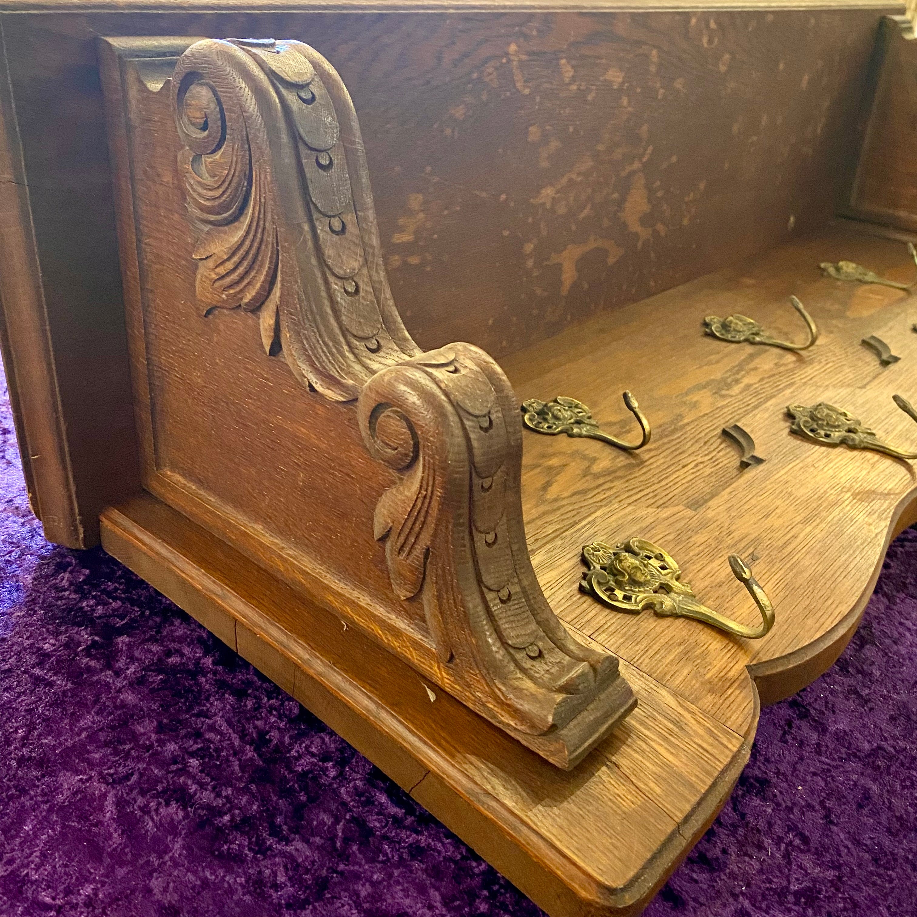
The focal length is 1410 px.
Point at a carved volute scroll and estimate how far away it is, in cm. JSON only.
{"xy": [404, 391], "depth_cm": 55.3}
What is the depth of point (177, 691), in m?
0.673
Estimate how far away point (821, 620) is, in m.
0.667
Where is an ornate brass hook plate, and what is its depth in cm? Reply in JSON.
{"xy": [662, 586], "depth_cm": 68.5}
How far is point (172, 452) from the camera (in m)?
0.716
